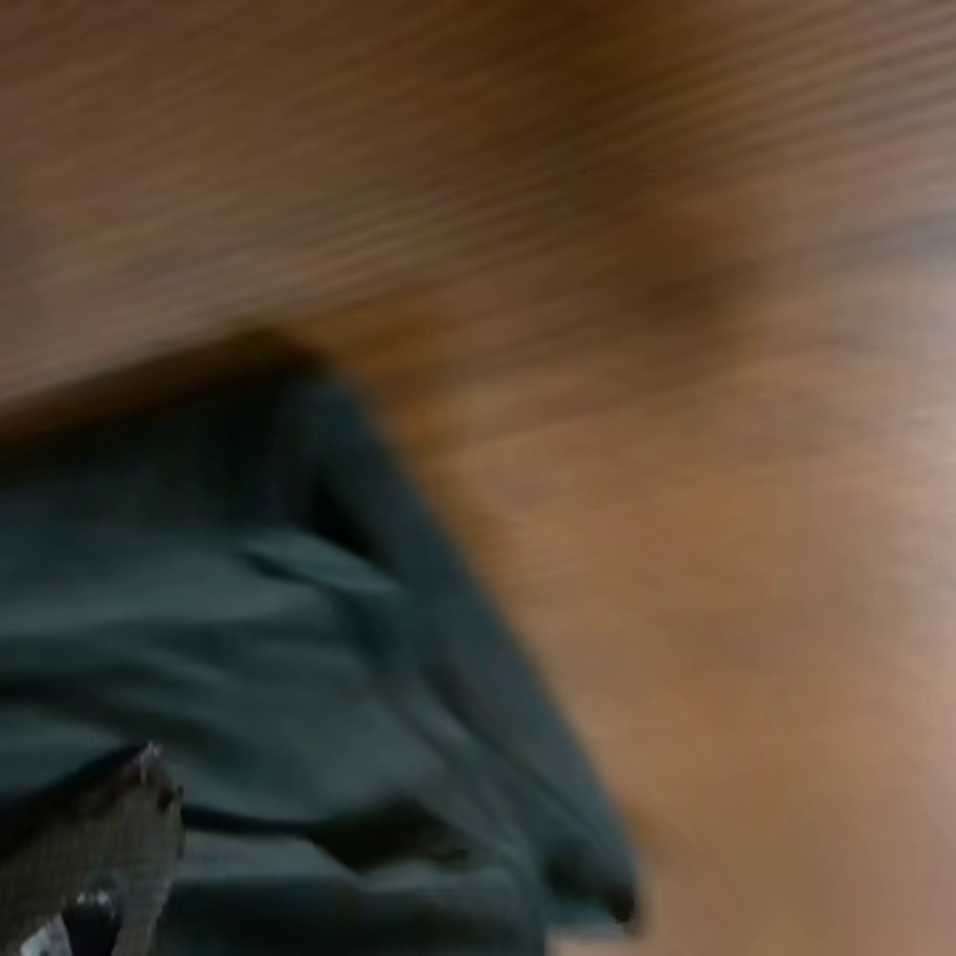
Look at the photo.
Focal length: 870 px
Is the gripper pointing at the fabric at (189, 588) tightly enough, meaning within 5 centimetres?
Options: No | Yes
No
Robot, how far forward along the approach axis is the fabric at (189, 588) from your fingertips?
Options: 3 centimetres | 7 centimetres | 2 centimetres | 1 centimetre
7 centimetres
